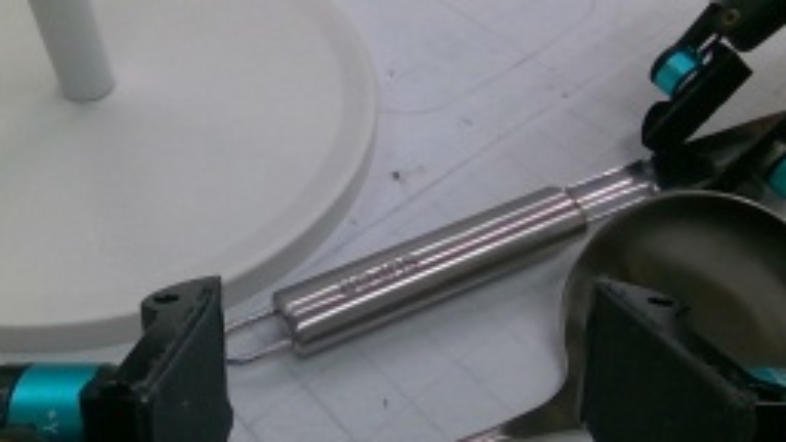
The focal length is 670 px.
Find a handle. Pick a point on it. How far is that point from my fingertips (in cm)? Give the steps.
Where the fingertips would meet: pixel (403, 330), depth ≈ 11.2 cm
Handle: pixel (333, 305), depth ≈ 19.2 cm
Ahead = object depth - fingertip depth = 19.2 - 11.2 = 8.0 cm
Right of the fingertips ≈ -1.2 cm
Down from the fingertips ≈ -0.3 cm
Distance = √(ahead² + right² + down²) = √(8.0² + (-1.2)² + (-0.3)²) = 8.1 cm
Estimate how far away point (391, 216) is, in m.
0.226
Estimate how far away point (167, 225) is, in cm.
20.5
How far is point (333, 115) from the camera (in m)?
0.239
